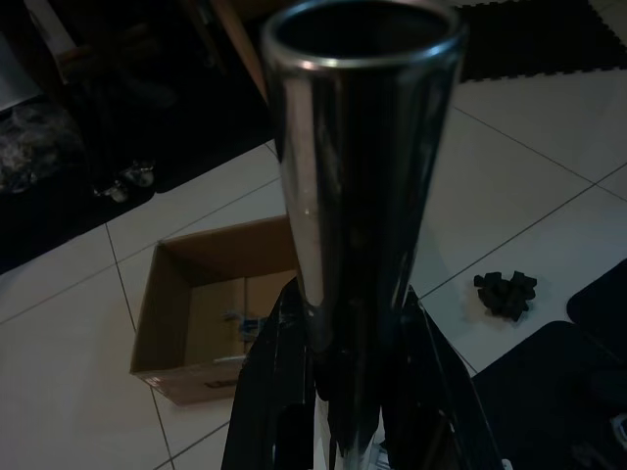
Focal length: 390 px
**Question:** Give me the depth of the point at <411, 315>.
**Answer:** ~3 in

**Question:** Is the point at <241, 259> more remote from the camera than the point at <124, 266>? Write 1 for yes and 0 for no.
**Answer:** 0

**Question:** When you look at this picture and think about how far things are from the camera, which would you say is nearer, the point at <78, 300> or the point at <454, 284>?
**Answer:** the point at <454, 284>

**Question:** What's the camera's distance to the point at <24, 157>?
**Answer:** ~44 in

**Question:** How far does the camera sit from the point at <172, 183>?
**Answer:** ~42 in

